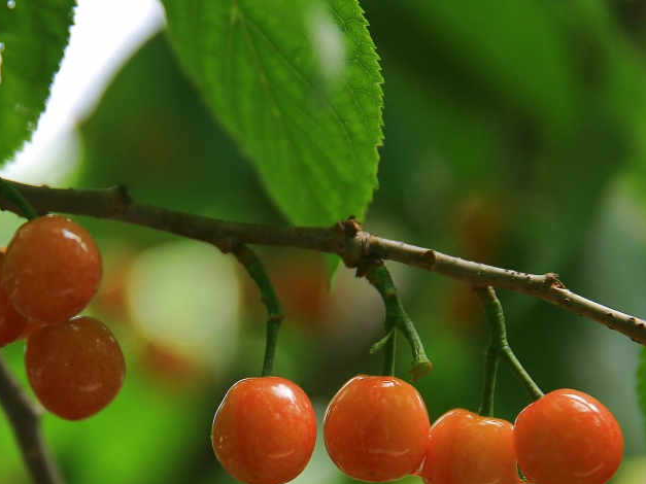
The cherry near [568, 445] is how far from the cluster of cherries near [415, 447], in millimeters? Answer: The distance is about 21 mm.
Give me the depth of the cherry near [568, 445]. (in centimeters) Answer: Roughly 15.2 cm from the viewpoint.
